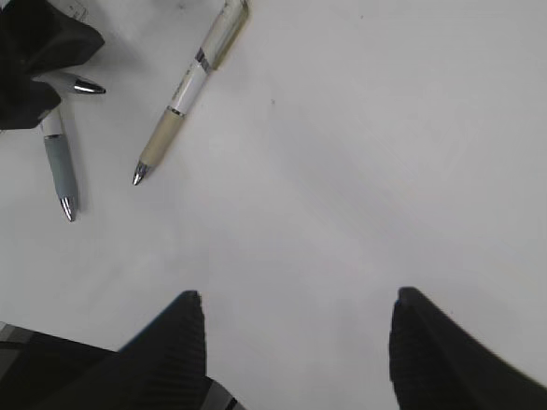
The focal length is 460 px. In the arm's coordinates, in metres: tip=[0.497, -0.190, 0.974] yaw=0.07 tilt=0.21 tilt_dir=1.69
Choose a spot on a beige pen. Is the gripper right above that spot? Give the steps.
Beige pen: pixel (186, 93)
Spot straight below the gripper: (293, 186)
Offset right in the image ≈ -0.067 m
Offset up in the image ≈ 0.059 m
Image right, in the arm's axes = (cos(yaw), sin(yaw)) = (cos(0.07), sin(0.07)) = (0.998, 0.070)
Image up, in the arm's axes = (-sin(yaw), cos(yaw)) = (-0.070, 0.998)
Move = offset right × image right + offset up × image up = -0.067 × (0.998, 0.070) + 0.059 × (-0.070, 0.998) = (-0.071, 0.054) m
Target = tip + move = (0.497, -0.190) + (-0.071, 0.054) = (0.426, -0.136) m
Length of the move = √((-0.071)² + 0.054²) = 0.089 m
Lined up (within 0.02 m)? 0.089 ≥ 0.02, so no
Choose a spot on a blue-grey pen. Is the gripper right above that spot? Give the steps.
Blue-grey pen: pixel (57, 158)
Spot straight below the gripper: (293, 186)
Offset right in the image ≈ -0.149 m
Offset up in the image ≈ 0.019 m
Image right, in the arm's axes = (cos(yaw), sin(yaw)) = (cos(0.07), sin(0.07)) = (0.998, 0.070)
Image up, in the arm's axes = (-sin(yaw), cos(yaw)) = (-0.070, 0.998)
Move = offset right × image right + offset up × image up = -0.149 × (0.998, 0.070) + 0.019 × (-0.070, 0.998) = (-0.150, 0.009) m
Target = tip + move = (0.497, -0.190) + (-0.150, 0.009) = (0.347, -0.181) m
Length of the move = √((-0.150)² + 0.009²) = 0.150 m
Lined up (within 0.02 m)? 0.150 ≥ 0.02, so no
